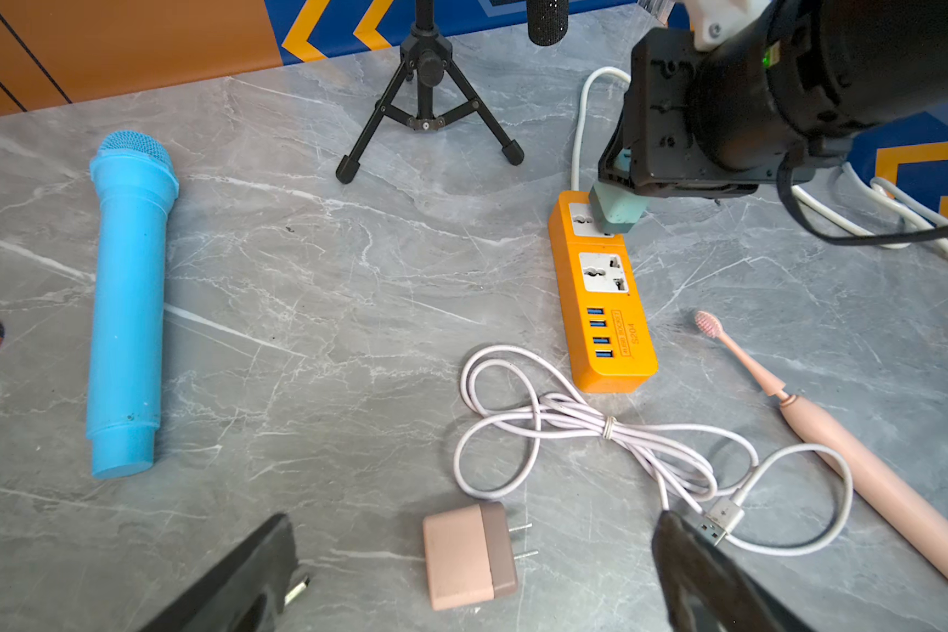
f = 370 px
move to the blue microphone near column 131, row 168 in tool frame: 24.1 centimetres to the left, 6.1 centimetres up, 21.4 centimetres forward.
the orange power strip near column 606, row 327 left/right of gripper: Right.
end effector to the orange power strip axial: 16.8 centimetres.
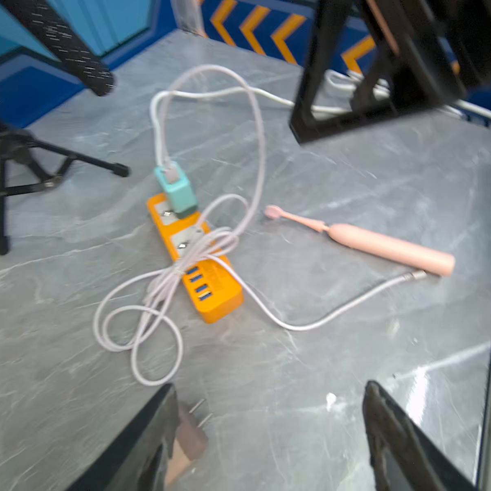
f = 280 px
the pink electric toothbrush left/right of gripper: Right.
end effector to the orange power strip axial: 16.3 centimetres.
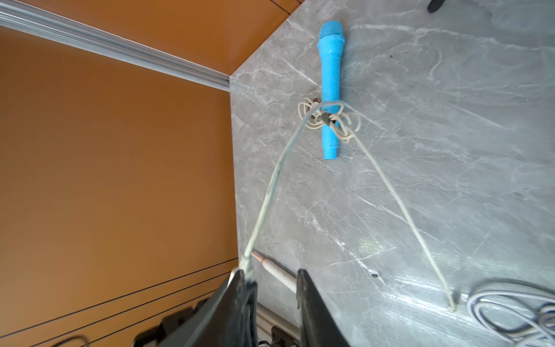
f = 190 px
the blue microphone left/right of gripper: Right.
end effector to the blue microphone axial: 34.1 centimetres.
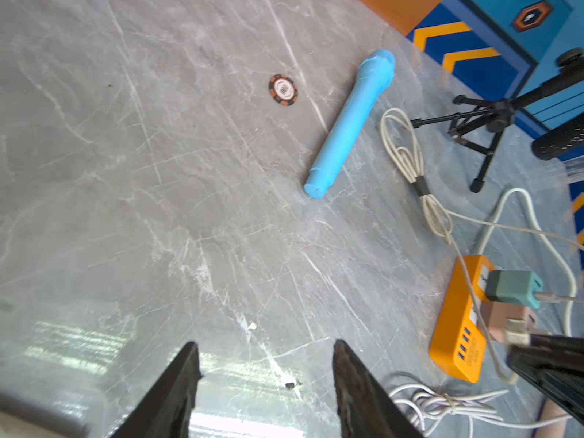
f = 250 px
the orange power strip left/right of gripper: Right.
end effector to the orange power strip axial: 14.0 centimetres.
